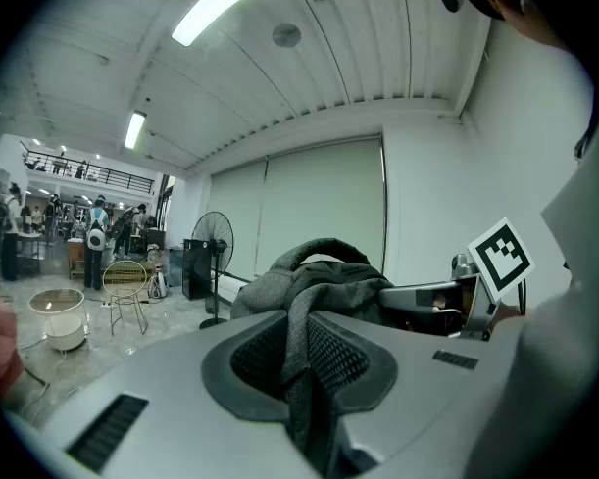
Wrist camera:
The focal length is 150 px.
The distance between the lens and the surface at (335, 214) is 81.1 in.
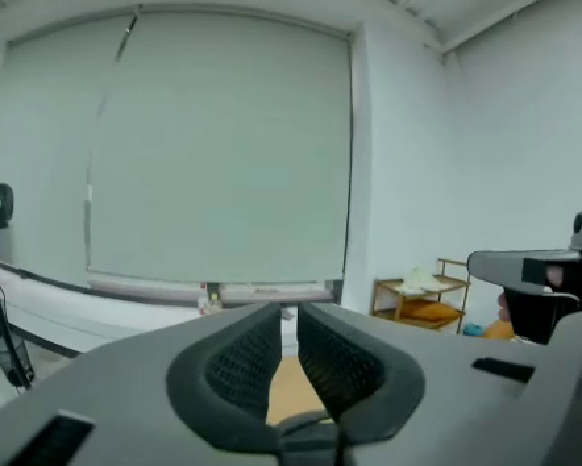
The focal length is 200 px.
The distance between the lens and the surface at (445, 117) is 61.0 in.
